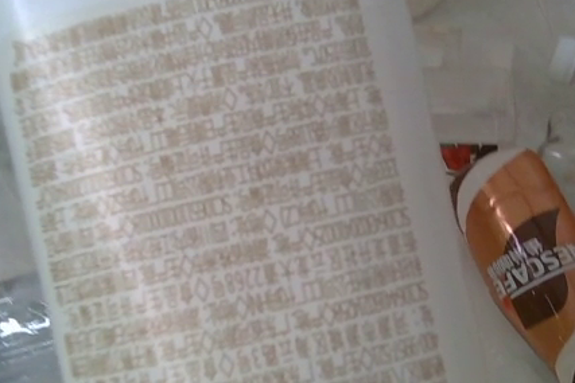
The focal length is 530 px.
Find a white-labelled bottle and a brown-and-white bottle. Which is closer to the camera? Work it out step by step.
White-labelled bottle: at (240, 231), depth: about 5.1 cm
Brown-and-white bottle: at (544, 282), depth: about 25.7 cm
Comparison: 5.1 < 25.7
Closer: white-labelled bottle
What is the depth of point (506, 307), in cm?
27.5
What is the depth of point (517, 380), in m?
0.284
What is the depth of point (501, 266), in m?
0.272
